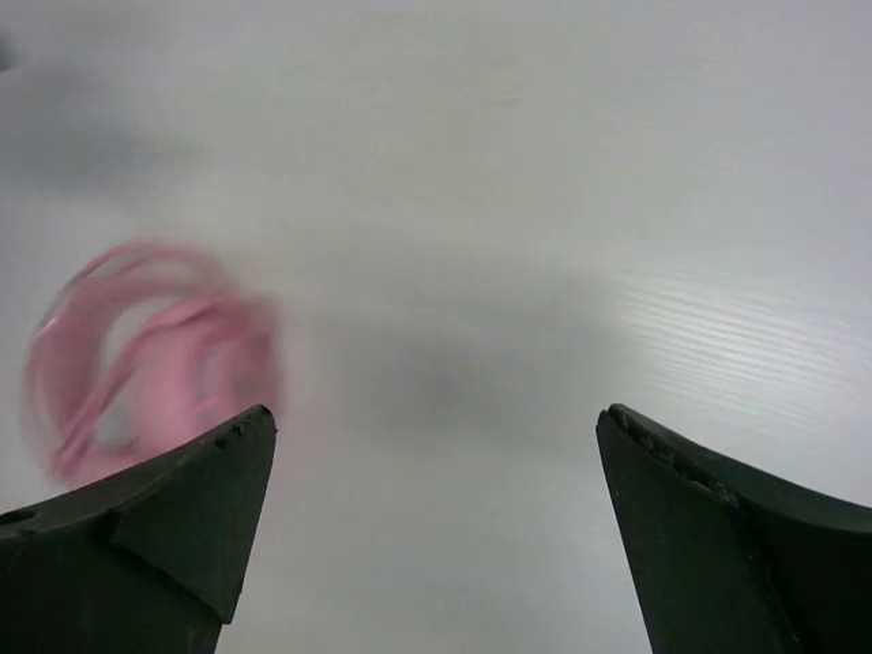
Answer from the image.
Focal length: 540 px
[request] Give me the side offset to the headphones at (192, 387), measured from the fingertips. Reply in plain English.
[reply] Just about 190 millimetres left.
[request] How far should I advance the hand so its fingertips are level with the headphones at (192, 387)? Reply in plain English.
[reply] 162 millimetres.
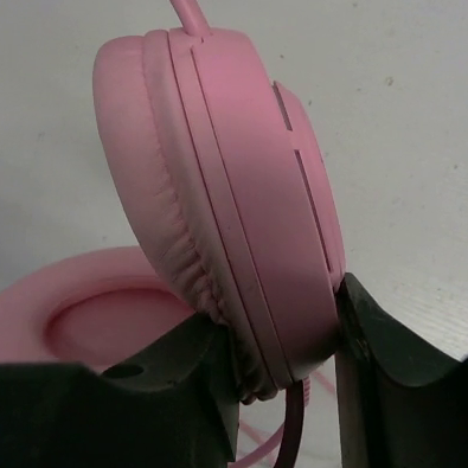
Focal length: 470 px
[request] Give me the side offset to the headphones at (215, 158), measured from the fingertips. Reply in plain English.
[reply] Just about 14 millimetres left.
